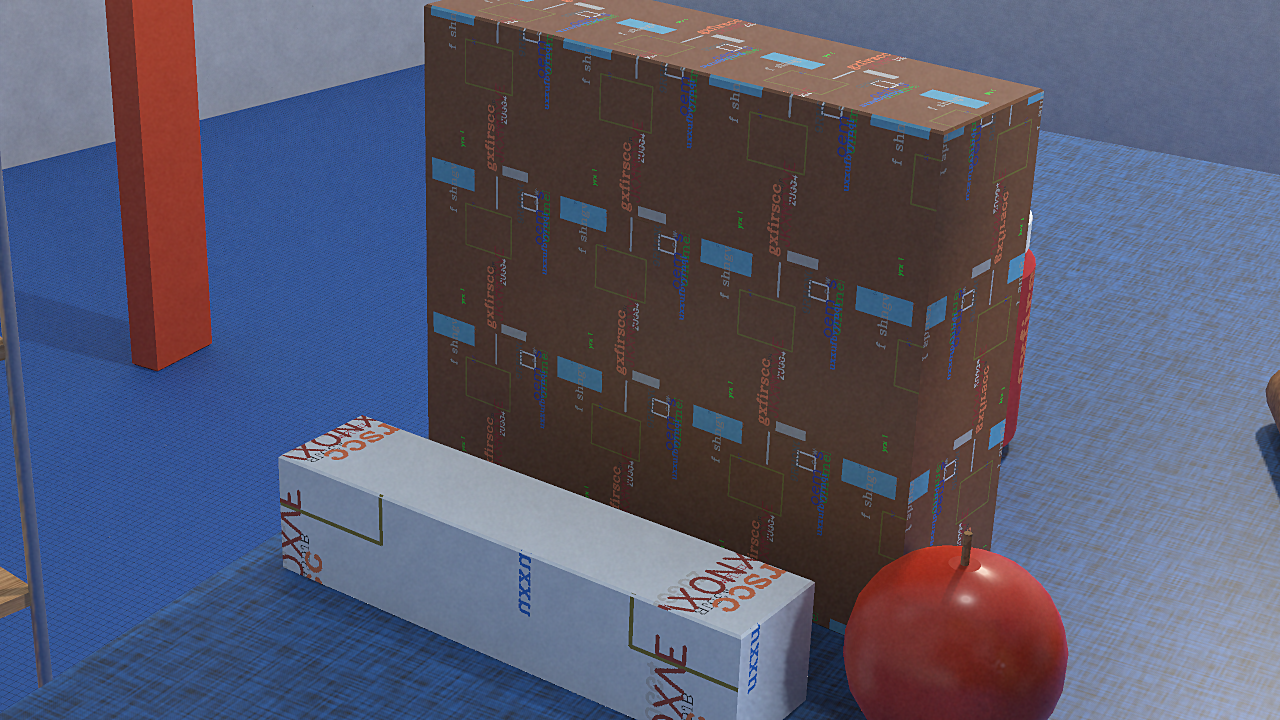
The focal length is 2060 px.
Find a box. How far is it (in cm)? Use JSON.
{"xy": [545, 578], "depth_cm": 62.6}
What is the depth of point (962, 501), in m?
0.670
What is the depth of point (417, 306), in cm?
329.4
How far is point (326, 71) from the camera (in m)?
4.344
